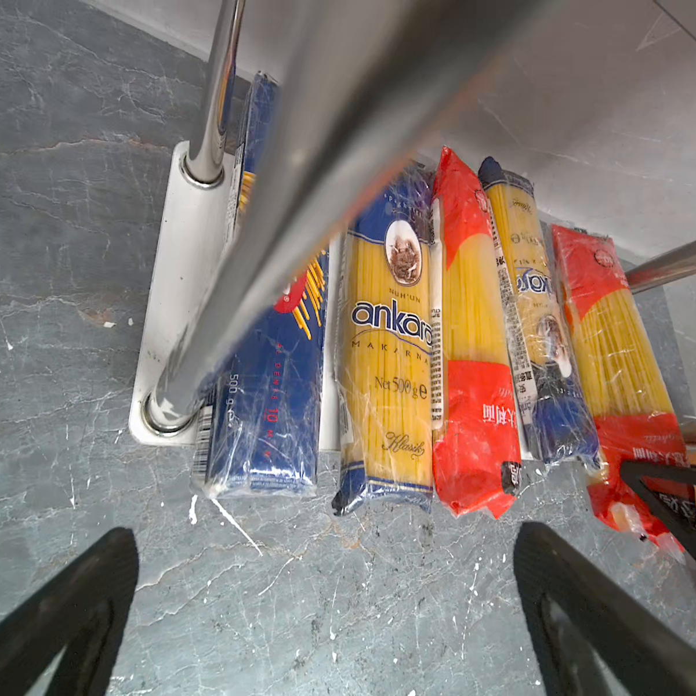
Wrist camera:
Prompt: Sideways, where's the red-ended pack at 477,460 compared to the fingertips in inches?
Response: Right 4.0 inches.

Prompt: How far forward along the gripper's pointing direction does the red-ended pack at 477,460 sit relative to the gripper's fingertips in inches?
Response: 5.3 inches.

